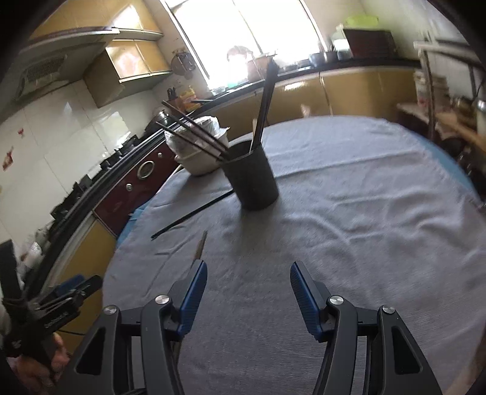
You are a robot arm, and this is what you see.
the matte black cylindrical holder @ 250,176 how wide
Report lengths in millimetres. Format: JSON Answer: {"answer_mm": 69}
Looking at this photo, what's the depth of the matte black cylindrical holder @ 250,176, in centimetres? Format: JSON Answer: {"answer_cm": 28.5}
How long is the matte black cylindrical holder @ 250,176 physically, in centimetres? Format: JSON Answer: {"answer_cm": 12.5}
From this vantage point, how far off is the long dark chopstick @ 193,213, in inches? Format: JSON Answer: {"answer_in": 16.0}
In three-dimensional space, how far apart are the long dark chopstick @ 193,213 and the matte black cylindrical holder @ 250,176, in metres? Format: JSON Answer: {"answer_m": 0.183}
